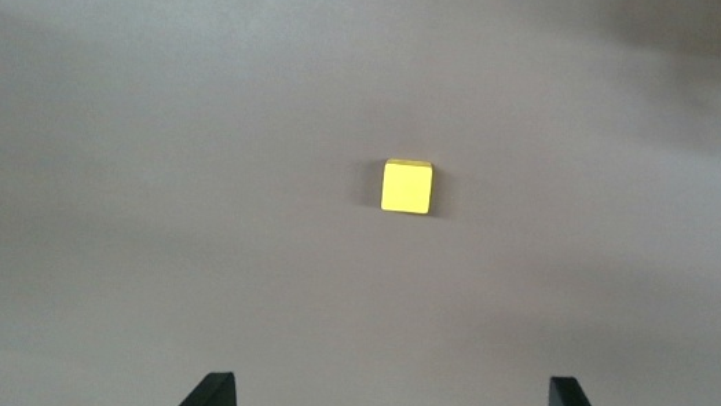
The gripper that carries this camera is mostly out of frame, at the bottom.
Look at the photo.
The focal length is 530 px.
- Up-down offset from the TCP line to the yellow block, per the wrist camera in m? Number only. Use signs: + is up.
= 0.034
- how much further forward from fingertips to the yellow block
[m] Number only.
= 0.397
